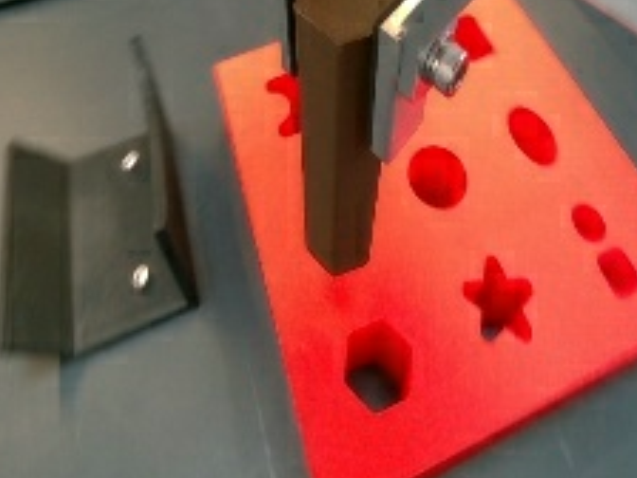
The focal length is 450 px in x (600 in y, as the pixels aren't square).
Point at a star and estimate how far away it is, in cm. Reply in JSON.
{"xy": [501, 300], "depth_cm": 24.6}
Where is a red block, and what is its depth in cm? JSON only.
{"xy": [521, 260], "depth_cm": 24.4}
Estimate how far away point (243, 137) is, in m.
0.284
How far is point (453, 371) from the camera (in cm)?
21.8
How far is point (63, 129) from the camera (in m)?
0.353
